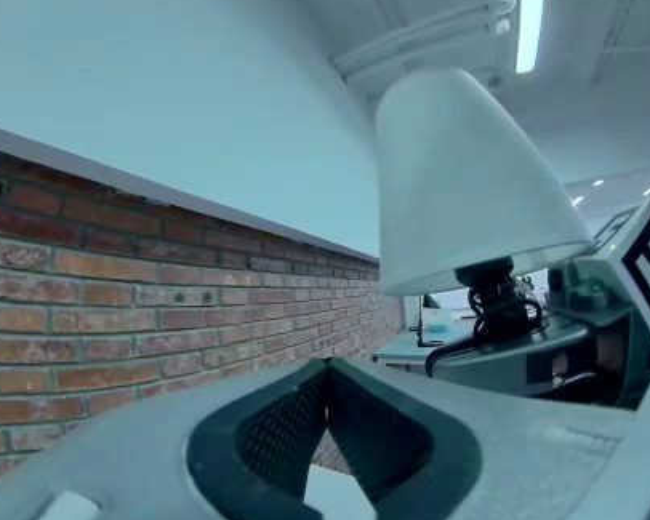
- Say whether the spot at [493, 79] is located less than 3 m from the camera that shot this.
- Yes.
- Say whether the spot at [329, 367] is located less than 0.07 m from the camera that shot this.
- No.
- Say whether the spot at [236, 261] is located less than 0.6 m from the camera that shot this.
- No.
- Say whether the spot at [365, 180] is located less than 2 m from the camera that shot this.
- Yes.
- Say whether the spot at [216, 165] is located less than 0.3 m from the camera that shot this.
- No.
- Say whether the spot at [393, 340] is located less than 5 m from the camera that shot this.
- Yes.
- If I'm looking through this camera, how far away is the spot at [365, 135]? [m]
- 1.86 m.
